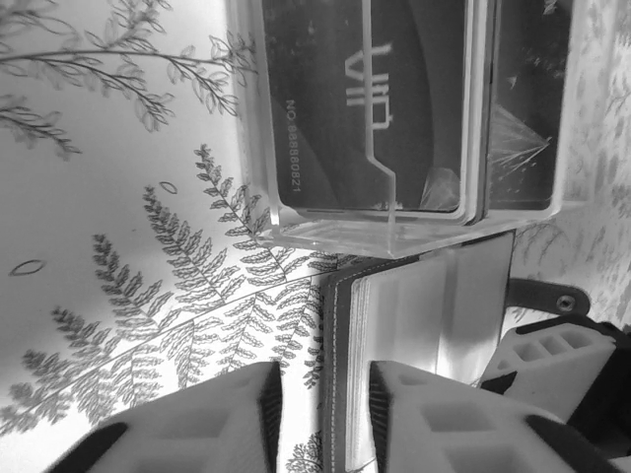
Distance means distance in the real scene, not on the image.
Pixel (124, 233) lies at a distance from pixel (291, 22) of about 0.08 metres.
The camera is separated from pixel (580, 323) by 0.18 metres.
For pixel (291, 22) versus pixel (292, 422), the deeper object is pixel (292, 422).
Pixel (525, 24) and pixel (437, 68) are 0.04 metres apart.
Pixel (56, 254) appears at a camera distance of 0.10 metres.
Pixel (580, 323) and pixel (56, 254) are 0.22 metres apart.
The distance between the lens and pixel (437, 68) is 0.10 metres.
